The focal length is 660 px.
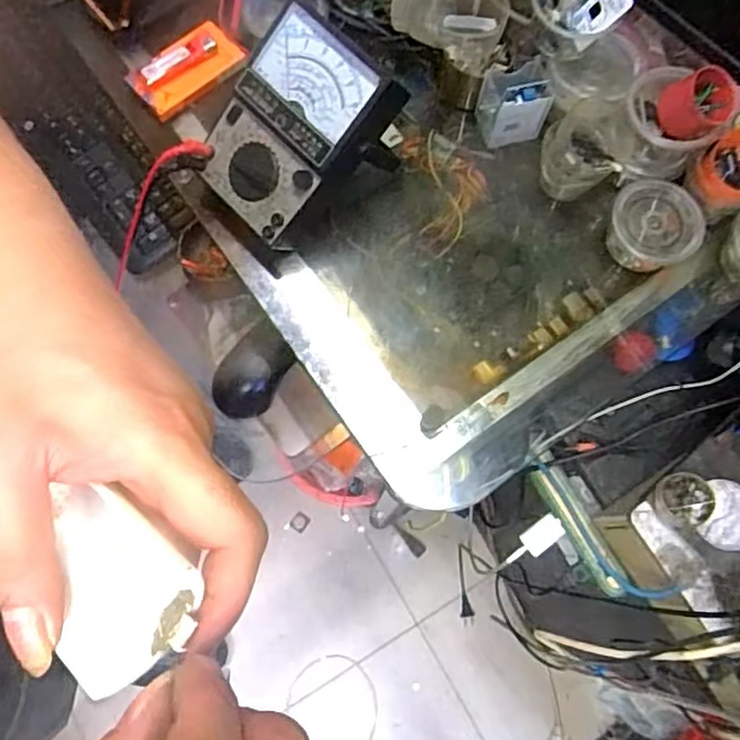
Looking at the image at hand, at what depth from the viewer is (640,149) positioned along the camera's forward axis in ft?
1.89

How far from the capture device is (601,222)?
67.7cm

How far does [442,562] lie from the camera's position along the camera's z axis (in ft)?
4.36

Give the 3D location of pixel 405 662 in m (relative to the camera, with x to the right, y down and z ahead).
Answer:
(0.069, 0.567, 1.272)

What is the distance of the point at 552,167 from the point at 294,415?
33.9 cm

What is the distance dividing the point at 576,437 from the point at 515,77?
36.4cm

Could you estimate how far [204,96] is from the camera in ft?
2.05

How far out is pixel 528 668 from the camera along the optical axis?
50.46 inches

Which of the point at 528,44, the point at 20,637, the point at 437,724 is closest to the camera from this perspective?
the point at 20,637

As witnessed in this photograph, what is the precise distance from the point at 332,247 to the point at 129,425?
437mm

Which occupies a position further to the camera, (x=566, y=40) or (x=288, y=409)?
(x=288, y=409)

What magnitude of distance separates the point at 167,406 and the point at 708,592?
0.53m

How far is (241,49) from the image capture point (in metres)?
0.64

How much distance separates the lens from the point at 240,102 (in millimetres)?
544

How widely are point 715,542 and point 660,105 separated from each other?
381 millimetres

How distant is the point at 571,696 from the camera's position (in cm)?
128.1

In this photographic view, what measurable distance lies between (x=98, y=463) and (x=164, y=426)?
0.075ft

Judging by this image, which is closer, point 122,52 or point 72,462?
point 72,462

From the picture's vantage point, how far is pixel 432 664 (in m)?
1.28

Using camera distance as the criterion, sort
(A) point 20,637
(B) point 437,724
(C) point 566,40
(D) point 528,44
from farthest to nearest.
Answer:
(B) point 437,724, (D) point 528,44, (C) point 566,40, (A) point 20,637

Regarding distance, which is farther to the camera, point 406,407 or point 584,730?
point 584,730

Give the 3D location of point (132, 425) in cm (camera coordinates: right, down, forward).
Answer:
(-7.4, 1.7, 20.4)

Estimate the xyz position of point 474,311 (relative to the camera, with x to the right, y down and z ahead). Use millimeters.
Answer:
(106, -59, 662)
